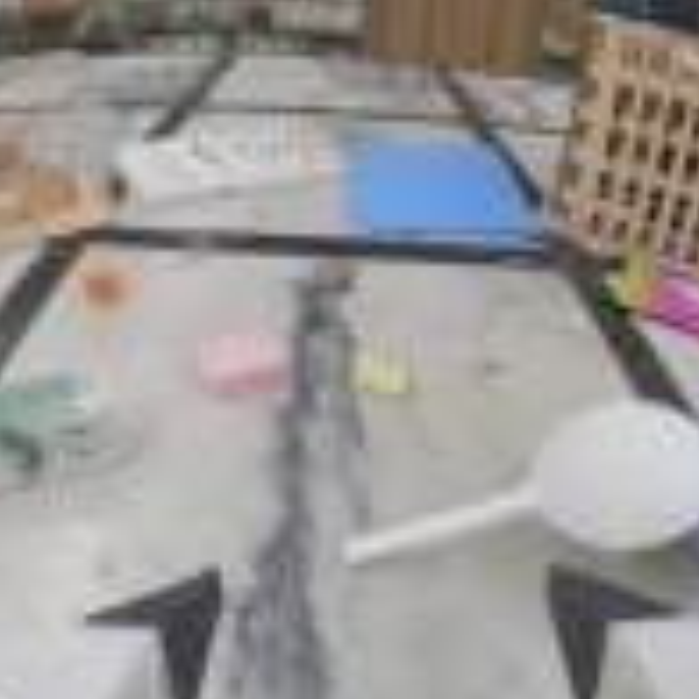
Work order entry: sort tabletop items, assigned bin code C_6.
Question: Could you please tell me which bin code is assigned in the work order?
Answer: C_6

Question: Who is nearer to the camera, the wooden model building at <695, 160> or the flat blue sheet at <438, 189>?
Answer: The closer one is the wooden model building.

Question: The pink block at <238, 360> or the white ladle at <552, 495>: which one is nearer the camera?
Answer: The closer one is the white ladle.

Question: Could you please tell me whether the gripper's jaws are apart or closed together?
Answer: The gripper's jaws are apart.

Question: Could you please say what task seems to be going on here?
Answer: A gripper approaching small scattered objects, perhaps to pick one up

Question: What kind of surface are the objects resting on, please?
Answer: A pale, marble-patterned tiled surface

